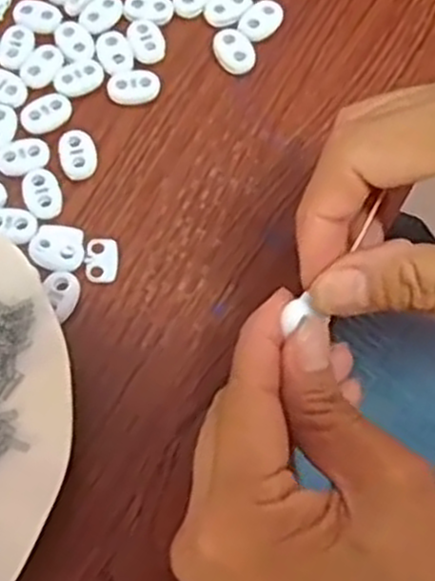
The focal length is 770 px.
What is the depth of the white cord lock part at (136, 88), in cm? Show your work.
Endpoints: (106, 89), (161, 86)
Actual span ≈ 2.4 cm
Span in pixels = √((161 - 106)² + (89 - 86)²) = 55 px
Distance = focal length · actual span / span in pixels = 770 · 2.4 / 55 = 33.6 cm
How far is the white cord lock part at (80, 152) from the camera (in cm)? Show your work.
Endpoints: (76, 129), (76, 181)
Actual span ≈ 2.2 cm
Span in pixels = 181 - 129 = 52 px
Distance = focal length · actual span / span in pixels = 770 · 2.2 / 52 = 32.6 cm
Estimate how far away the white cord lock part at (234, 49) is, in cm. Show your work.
Endpoints: (234, 28), (234, 75)
Actual span ≈ 2.0 cm
Span in pixels = 75 - 28 = 47 px
Distance = focal length · actual span / span in pixels = 770 · 2.0 / 47 = 32.8 cm
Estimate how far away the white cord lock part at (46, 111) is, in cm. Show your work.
Endpoints: (21, 126), (71, 102)
Actual span ≈ 2.4 cm
Span in pixels = √((71 - 21)² + (126 - 102)²) = 55 px
Distance = focal length · actual span / span in pixels = 770 · 2.4 / 55 = 33.6 cm
